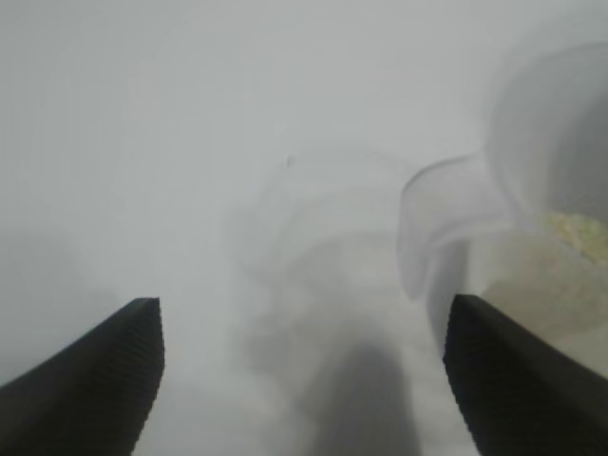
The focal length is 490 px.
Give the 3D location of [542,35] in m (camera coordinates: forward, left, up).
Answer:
(0.260, -0.122, 0.094)

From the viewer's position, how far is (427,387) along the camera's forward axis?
16.4cm

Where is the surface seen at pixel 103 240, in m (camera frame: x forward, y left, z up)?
(0.209, 0.088, -0.011)

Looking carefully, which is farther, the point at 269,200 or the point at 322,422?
the point at 269,200

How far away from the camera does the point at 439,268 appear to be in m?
0.19

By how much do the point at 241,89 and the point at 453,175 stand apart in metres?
0.12

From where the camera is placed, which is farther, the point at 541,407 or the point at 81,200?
the point at 81,200

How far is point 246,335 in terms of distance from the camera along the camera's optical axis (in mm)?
179

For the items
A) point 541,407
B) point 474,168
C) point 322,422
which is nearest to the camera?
point 541,407

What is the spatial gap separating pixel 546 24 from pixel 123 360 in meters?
0.27

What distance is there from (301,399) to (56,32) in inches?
10.38

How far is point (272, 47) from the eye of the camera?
27.4 centimetres

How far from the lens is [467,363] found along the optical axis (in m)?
0.11

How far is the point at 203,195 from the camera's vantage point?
0.716ft

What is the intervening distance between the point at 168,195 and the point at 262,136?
0.05 meters

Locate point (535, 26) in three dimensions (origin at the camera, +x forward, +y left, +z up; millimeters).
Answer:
(266, -120, 101)

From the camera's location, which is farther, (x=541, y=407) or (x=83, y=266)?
(x=83, y=266)

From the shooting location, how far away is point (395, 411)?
16.1 cm

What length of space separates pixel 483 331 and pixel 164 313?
0.408ft

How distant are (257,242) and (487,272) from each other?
8.9cm

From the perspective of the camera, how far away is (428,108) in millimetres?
234

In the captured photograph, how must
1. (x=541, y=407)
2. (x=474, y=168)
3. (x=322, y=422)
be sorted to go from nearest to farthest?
(x=541, y=407)
(x=322, y=422)
(x=474, y=168)

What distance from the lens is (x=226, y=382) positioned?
170mm
